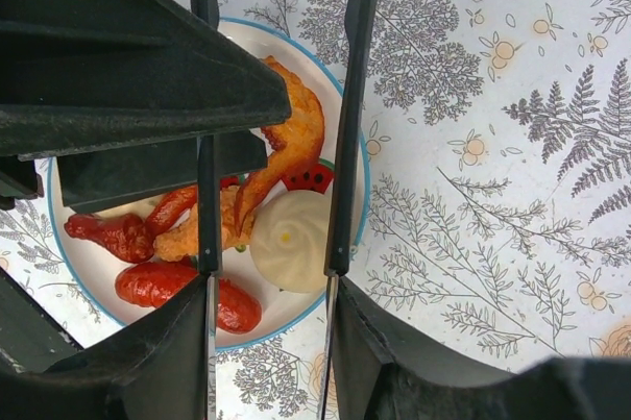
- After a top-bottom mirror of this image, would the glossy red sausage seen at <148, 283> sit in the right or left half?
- left
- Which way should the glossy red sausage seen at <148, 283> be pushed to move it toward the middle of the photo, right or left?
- right
